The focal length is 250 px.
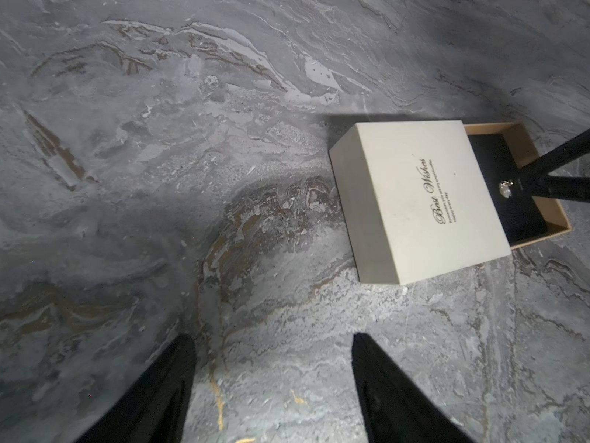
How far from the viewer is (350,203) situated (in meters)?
0.17

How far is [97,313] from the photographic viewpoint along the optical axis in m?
0.12

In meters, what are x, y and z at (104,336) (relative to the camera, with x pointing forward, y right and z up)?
(0.117, -0.095, -0.053)

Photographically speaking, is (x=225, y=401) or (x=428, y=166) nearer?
(x=225, y=401)

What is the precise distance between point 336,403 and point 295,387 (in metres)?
0.03

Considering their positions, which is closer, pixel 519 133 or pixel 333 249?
pixel 333 249

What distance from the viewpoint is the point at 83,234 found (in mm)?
122

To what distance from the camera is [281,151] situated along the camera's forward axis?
17.2 centimetres

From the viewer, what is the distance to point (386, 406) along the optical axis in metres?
0.08

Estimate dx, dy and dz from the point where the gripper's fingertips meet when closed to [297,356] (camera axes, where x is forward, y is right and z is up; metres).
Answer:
(0.051, 0.009, -0.027)

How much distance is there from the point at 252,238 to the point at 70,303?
0.316 ft

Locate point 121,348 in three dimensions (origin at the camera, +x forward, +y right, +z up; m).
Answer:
(0.119, -0.087, -0.059)

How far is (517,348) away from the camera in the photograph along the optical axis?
0.20 meters

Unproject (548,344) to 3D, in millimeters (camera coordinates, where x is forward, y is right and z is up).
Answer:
(216, 197, -90)

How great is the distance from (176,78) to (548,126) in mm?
380

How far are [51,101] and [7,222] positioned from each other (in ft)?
0.22

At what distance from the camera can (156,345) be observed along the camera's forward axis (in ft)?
0.41

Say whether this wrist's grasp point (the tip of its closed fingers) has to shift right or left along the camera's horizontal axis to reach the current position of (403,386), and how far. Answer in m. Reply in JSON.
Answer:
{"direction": "right", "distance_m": 0.038}

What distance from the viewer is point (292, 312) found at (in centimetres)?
15.2

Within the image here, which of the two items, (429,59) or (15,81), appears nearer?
(15,81)

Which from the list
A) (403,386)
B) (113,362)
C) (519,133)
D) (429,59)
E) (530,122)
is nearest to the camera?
(403,386)

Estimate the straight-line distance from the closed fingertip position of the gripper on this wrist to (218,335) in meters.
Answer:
0.05

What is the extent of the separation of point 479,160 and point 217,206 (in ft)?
0.67

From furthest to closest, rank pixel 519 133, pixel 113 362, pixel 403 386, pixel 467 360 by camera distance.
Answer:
pixel 519 133 > pixel 467 360 > pixel 113 362 > pixel 403 386

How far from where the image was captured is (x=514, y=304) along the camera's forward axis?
0.21 m

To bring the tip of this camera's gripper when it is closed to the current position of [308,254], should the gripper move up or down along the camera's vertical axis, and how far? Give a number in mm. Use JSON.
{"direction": "up", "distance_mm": 26}

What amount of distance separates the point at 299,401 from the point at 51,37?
0.25m
